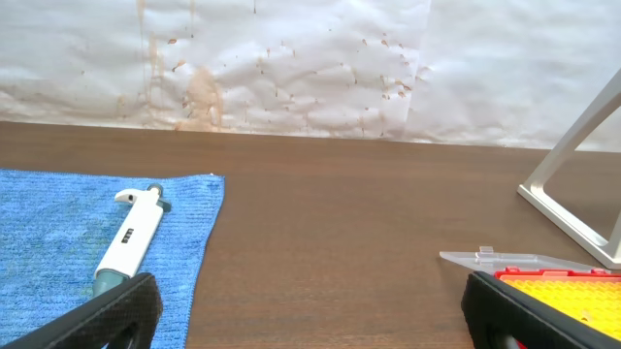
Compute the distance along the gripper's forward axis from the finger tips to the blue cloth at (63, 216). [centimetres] 21.0 cm.
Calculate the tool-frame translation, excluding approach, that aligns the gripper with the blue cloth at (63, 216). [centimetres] 29.1 cm to the left / 12.8 cm down.
